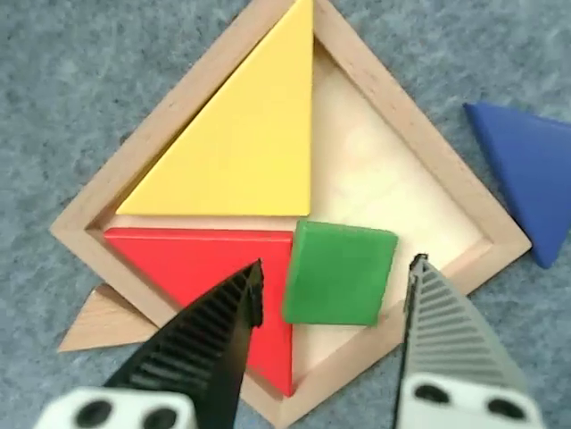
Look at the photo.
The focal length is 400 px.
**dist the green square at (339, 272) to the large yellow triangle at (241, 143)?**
2.2 inches

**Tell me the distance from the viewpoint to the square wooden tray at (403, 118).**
5.1 inches

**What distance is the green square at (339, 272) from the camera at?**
5.6 inches

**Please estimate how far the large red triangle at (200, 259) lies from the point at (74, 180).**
2.2 inches

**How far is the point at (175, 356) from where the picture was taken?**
3.5 inches

